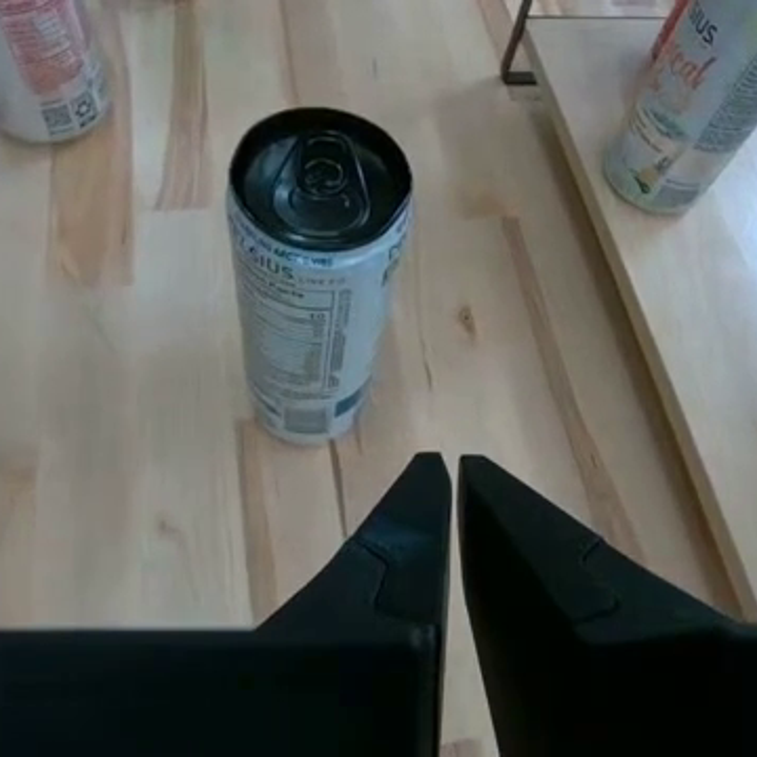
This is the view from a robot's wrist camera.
Input: Left or right: which direction should I push the silver-white can at pixel column 24, row 38 to widen its gap from the photo's centre line?
Output: left
Input: If the image is given a quarter turn clockwise, would the silver-white can at pixel column 24, row 38 end up above or below the slim dark-topped can at pixel column 318, row 171?
Output: above
Input: In pixel coordinates where y counts downward from the top row, which of the silver-white can at pixel column 24, row 38 or the slim dark-topped can at pixel column 318, row 171 has the smaller y value?
Output: the silver-white can
